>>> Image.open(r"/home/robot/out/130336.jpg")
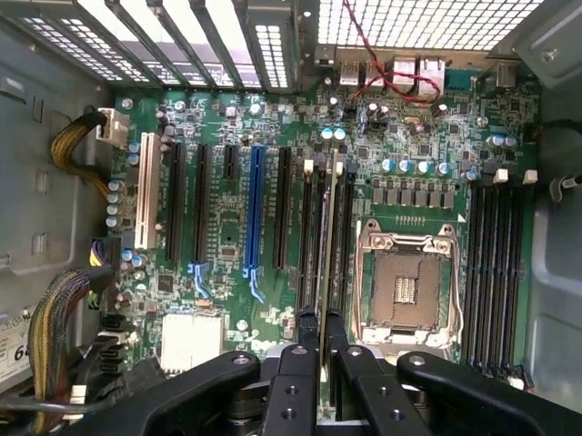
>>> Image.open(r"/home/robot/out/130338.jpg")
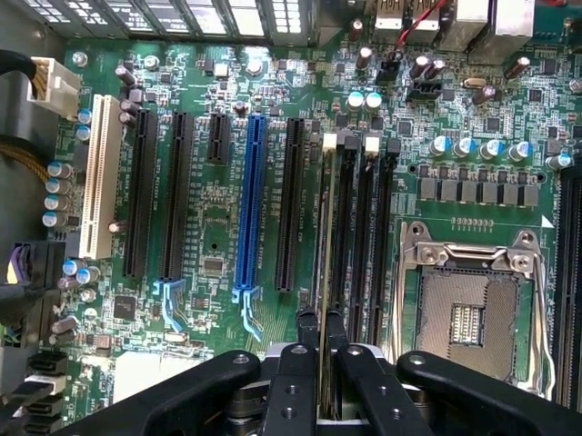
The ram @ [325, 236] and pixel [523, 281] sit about 10.3 centimeters from each other.
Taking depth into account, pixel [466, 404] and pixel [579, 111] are 17.8 centimeters apart.
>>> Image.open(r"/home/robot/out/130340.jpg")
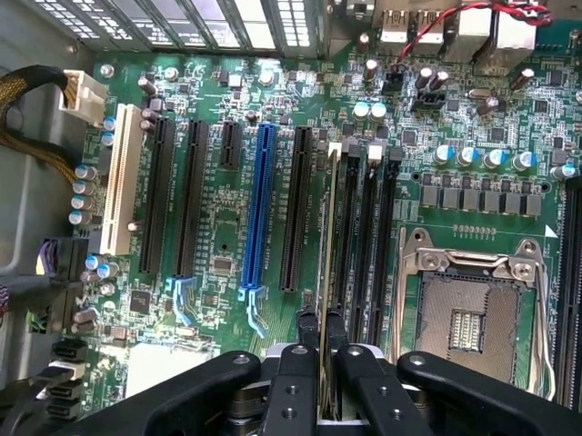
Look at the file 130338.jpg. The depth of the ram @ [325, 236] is 18.7 centimeters.
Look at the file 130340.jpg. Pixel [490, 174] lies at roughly 18.9 centimeters from the camera.
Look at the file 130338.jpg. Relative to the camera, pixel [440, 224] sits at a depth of 18.6 centimeters.
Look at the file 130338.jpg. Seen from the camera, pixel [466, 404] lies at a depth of 8.8 centimeters.
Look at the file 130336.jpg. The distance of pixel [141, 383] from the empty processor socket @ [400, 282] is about 18.8 centimeters.
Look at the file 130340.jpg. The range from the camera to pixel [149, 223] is 20.1 centimeters.
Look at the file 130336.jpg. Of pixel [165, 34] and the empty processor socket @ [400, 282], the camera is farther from the empty processor socket @ [400, 282].
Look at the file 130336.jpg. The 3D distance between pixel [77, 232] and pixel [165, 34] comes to 14.9 centimeters.
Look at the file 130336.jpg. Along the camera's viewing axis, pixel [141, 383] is 22.1 centimeters out.
